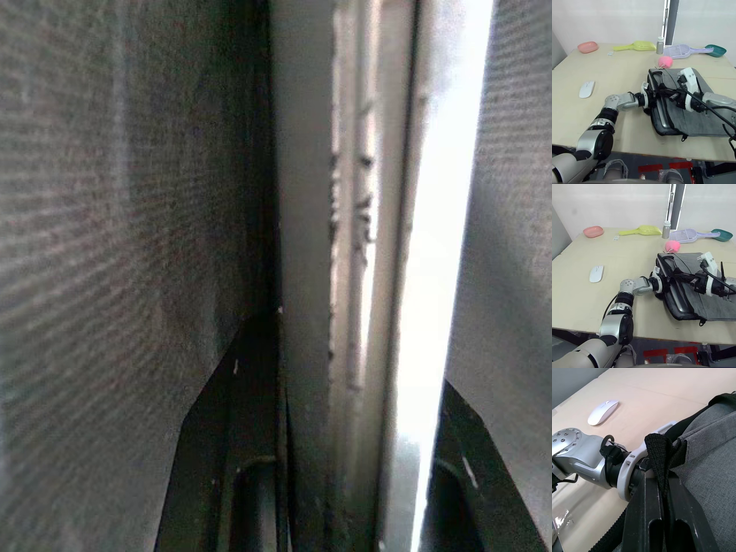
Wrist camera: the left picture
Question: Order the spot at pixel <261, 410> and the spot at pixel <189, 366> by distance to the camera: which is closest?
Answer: spot at pixel <261, 410>

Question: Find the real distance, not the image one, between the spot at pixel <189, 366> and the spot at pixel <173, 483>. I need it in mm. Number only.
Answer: 35

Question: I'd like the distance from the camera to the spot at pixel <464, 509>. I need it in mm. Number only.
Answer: 59

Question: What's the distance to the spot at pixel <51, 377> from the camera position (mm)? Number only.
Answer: 62

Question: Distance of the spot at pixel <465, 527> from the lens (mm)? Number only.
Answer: 58

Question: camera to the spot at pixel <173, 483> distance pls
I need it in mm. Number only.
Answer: 59

